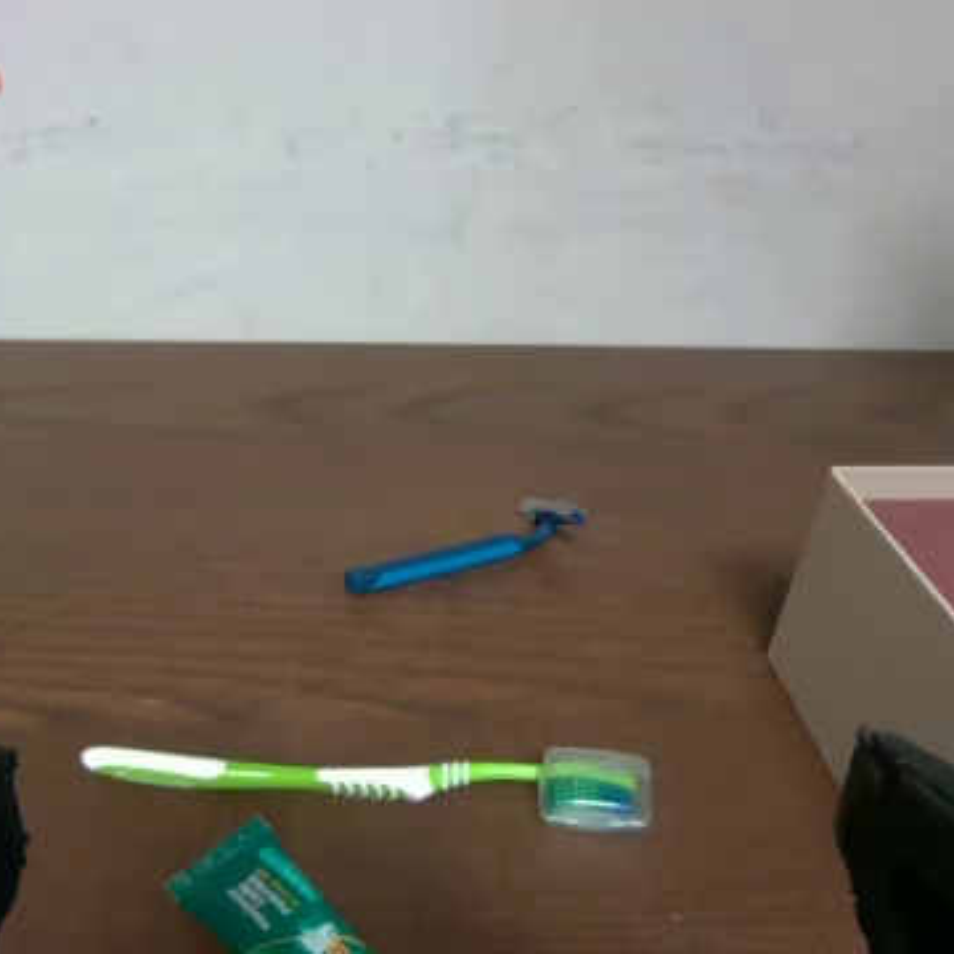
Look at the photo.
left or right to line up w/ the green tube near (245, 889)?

Left

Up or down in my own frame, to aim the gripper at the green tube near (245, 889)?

Down

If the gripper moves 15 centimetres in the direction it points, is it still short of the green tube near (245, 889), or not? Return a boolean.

False

